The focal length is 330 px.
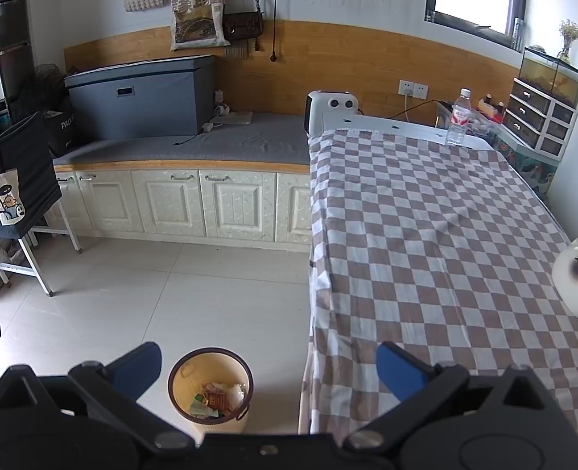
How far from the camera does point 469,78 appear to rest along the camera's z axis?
1542mm

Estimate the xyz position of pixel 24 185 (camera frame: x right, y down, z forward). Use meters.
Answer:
(-1.112, -0.238, 1.071)

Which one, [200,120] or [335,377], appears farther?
[200,120]

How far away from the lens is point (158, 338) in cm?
122.2

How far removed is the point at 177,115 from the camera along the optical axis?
4.741ft

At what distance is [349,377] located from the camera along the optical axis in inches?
14.60

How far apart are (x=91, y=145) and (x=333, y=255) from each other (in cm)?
150.7

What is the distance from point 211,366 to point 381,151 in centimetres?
82.8

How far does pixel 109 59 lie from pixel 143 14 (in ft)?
1.149

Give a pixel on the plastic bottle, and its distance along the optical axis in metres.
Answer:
(460, 117), 0.924 metres

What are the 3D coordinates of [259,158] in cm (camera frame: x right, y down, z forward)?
(-11.9, -31.6, 133.8)

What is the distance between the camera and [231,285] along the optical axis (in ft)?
4.848

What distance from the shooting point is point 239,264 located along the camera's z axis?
5.187 feet

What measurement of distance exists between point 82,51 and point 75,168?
837 mm

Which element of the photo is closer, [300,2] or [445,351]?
[445,351]

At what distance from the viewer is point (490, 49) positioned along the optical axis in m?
1.420

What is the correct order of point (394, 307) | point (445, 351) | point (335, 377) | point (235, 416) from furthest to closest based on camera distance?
point (235, 416) > point (394, 307) > point (445, 351) > point (335, 377)

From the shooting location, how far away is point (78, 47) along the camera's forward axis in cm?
150.1
